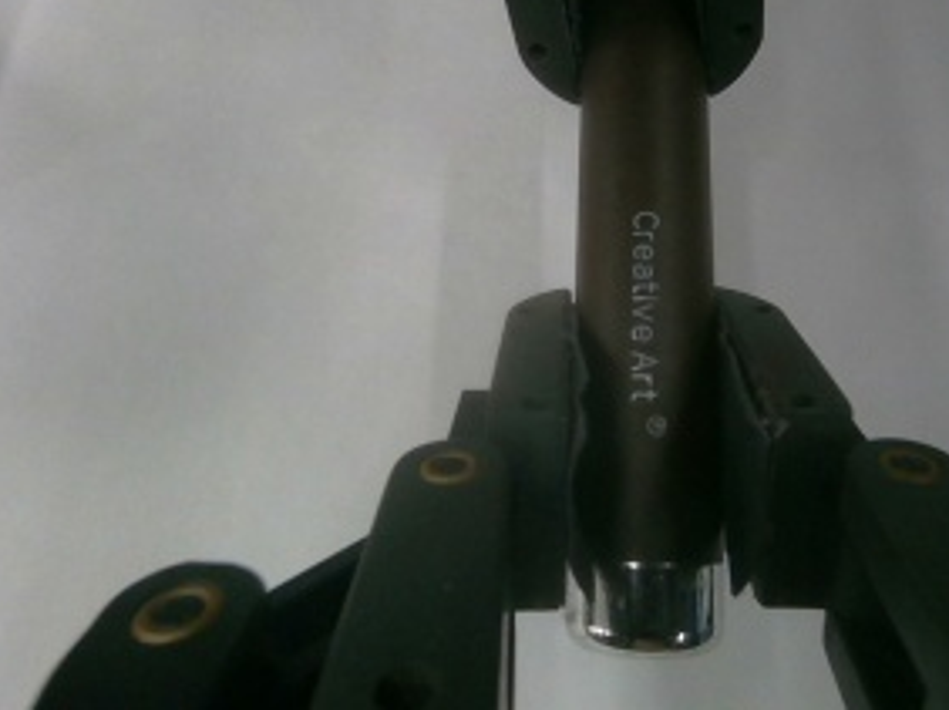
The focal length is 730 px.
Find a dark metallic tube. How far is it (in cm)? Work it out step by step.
Pixel: (644, 472)
Edges: (580, 278), (711, 279)
Span in the image = √((711 - 580)² + (279 - 278)²) = 131 px
Physical span ≈ 1.5 cm
Depth = focal length × physical span / span in the image = 730 × 1.5 / 131 = 8.4 cm
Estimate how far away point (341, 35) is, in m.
0.184
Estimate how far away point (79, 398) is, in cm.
15.4
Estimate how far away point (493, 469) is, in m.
0.069
